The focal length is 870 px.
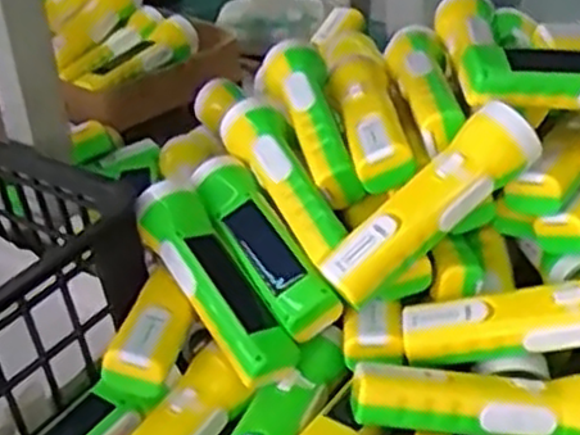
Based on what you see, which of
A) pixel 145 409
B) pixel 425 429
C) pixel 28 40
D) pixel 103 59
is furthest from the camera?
pixel 103 59

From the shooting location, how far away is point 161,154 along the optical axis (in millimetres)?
836

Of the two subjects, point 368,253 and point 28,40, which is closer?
point 368,253

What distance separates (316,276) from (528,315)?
14.1 cm

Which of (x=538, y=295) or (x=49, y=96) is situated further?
(x=49, y=96)

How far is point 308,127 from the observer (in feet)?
2.184

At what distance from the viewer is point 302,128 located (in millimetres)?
667

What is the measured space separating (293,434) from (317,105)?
0.252 meters

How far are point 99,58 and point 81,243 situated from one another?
1.751 ft

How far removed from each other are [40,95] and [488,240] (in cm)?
37.9

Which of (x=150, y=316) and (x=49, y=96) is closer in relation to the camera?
(x=150, y=316)

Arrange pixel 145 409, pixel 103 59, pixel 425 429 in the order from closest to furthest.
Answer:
pixel 425 429 < pixel 145 409 < pixel 103 59

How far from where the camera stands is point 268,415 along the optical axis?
58.3cm

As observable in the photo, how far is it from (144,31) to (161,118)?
0.119 meters

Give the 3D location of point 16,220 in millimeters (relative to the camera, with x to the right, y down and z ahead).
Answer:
(-240, 2, 771)

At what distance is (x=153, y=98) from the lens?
1034 millimetres

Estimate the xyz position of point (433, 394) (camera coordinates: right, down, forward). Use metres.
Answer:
(0.090, 0.112, 0.545)

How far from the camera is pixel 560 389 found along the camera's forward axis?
0.553 m

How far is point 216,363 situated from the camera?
60.6 centimetres

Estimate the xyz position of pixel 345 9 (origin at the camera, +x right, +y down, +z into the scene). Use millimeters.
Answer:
(61, -226, 956)

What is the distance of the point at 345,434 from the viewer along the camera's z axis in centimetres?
55.8

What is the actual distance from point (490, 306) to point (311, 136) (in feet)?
0.605

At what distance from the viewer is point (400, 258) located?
0.577m
